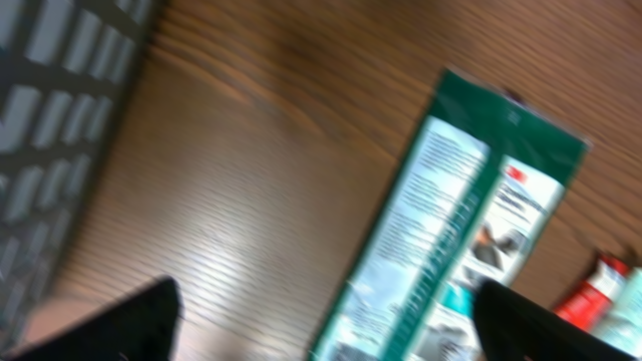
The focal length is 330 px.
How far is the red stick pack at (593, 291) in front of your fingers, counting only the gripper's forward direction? It's 0.142 m.
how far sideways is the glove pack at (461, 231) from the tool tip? Should be 0.110 m right.
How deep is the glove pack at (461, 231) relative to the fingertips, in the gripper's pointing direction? The glove pack at (461, 231) is 0.143 m ahead.
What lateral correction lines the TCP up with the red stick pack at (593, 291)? Roughly 0.238 m right for the red stick pack at (593, 291).
